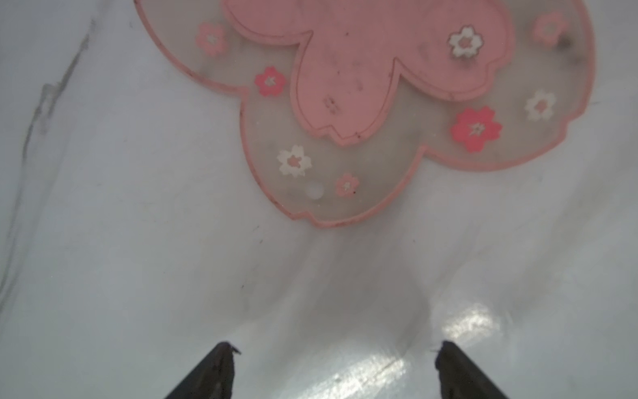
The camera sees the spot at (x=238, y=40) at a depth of 101 mm.
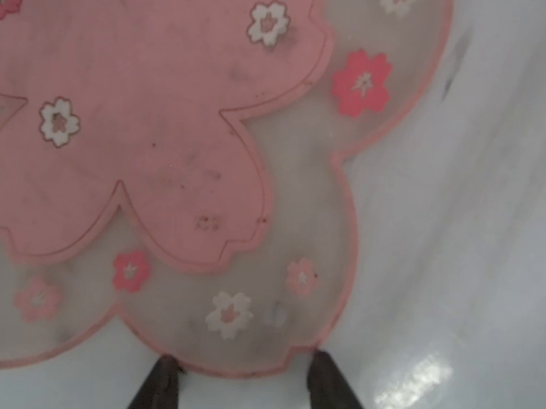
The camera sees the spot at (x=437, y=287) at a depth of 104 mm.
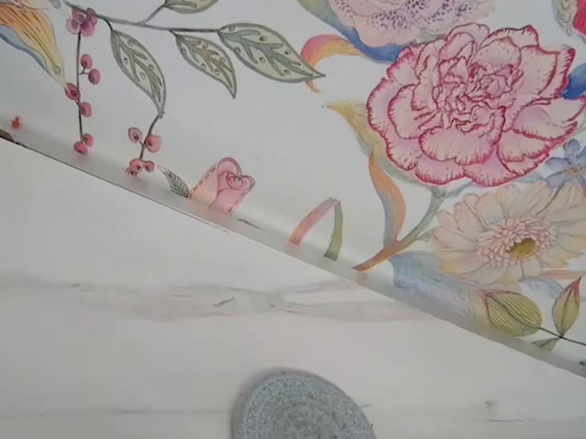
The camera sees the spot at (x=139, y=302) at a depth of 396 mm.
